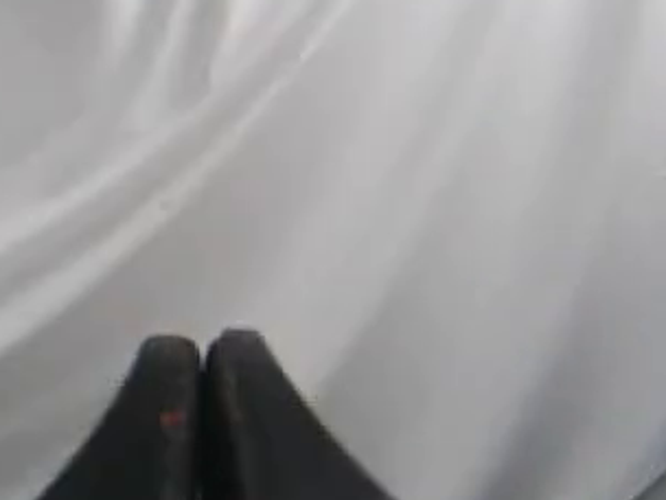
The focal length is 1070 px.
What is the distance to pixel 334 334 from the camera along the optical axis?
1312mm

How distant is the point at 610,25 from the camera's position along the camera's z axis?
1254 millimetres

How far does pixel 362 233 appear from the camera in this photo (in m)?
1.299

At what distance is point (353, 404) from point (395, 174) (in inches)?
11.07

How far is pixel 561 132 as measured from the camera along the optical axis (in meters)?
1.281

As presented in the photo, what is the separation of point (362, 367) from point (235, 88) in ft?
1.200

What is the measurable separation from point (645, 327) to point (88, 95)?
0.716 m

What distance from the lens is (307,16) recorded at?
49.99 inches

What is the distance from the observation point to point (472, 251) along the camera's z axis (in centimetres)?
130.2

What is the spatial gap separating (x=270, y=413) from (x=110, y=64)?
125.3cm

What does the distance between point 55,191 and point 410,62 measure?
458 mm

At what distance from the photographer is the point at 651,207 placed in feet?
4.262

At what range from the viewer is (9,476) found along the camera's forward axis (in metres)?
1.360

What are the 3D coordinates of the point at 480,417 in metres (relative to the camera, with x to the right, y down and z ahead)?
(0.171, 0.196, 1.335)

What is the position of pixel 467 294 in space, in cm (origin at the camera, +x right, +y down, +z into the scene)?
(15.6, 5.1, 130.8)

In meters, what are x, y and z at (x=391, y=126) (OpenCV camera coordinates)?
(0.068, -0.147, 1.288)

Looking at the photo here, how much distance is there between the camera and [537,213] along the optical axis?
129.7 centimetres
